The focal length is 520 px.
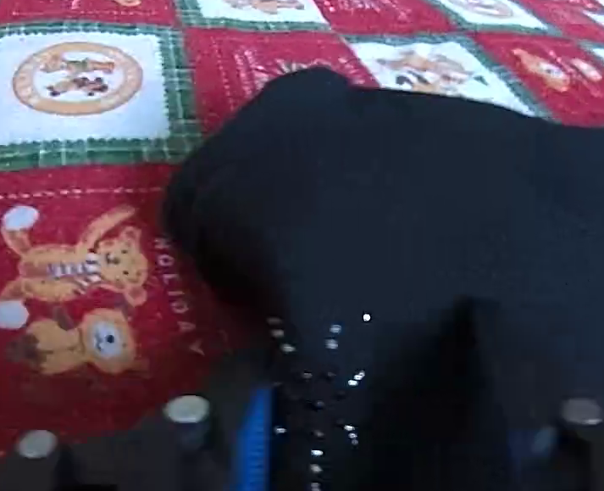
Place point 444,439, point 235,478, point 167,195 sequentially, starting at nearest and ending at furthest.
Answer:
point 235,478
point 444,439
point 167,195

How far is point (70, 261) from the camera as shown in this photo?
0.431ft

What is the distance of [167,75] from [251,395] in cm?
15.0

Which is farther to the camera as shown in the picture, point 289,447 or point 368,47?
point 368,47

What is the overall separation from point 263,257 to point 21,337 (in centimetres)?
6.5

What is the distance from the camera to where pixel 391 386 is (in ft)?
0.360

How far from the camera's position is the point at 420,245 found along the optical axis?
0.412 ft

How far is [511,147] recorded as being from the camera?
151mm

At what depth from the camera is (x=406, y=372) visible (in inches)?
4.38

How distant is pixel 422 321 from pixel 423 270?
0.52 inches

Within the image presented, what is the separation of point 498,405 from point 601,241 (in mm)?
93

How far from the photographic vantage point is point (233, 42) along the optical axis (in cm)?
22.7

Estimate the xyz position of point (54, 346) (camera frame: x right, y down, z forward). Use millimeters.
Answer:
(-61, 26, 116)

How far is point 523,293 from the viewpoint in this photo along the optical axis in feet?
0.413

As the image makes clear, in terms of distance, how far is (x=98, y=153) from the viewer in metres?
0.158

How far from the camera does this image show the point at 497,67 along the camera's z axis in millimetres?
262

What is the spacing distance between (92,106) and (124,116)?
0.044ft

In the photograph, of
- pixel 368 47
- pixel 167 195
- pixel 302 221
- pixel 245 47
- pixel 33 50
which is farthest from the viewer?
pixel 368 47

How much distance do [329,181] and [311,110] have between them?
0.083 feet

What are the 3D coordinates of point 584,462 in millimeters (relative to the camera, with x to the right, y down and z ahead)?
(39, 33, 63)

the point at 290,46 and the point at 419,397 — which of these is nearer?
the point at 419,397

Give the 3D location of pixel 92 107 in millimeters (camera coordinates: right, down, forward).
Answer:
(-76, -47, 171)

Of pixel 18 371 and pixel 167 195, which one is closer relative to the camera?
pixel 18 371
